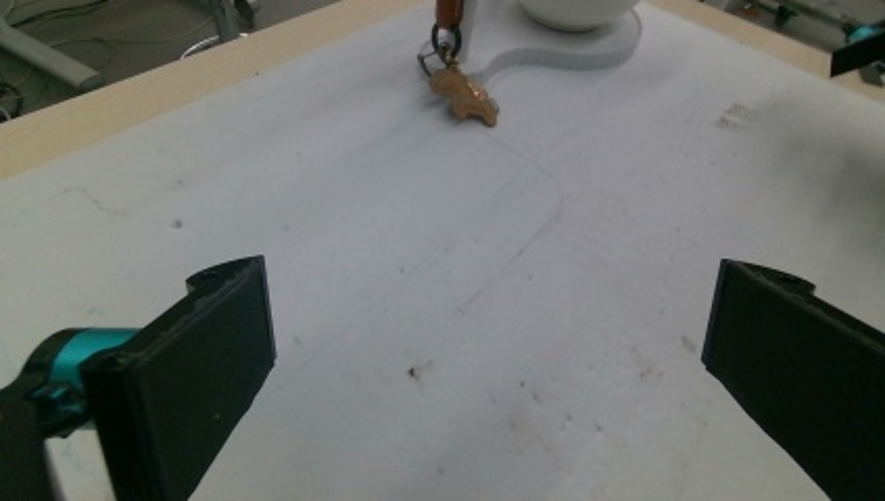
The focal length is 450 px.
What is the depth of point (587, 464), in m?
0.195
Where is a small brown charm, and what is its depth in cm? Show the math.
Position in the image: (470, 101)
Edge pixels: (438, 71), (493, 126)
Size in pixels = √((493 - 438)² + (126 - 71)²) = 78 px
True size ≈ 5.5 cm
Distance = focal length × true size / size in pixels = 450 × 5.5 / 78 = 31.7 cm
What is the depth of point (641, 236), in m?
0.280
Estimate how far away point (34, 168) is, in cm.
28.5
